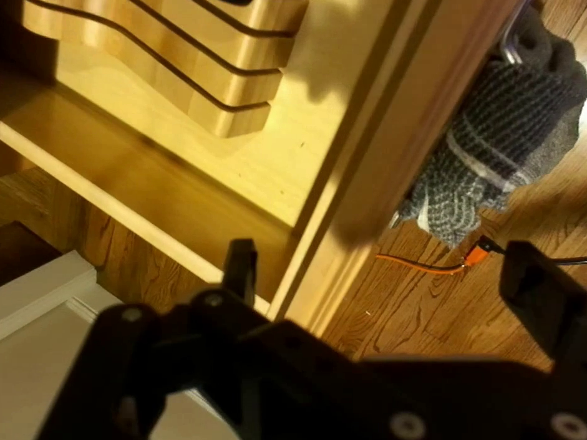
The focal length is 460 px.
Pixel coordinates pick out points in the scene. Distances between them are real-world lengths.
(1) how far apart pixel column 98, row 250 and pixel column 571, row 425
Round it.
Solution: Approximately 166 cm.
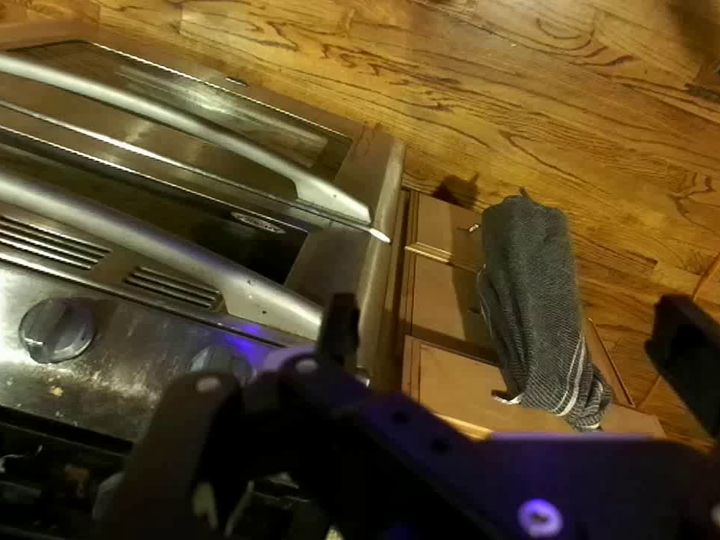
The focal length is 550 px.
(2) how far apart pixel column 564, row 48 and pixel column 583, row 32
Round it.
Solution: Approximately 5 cm.
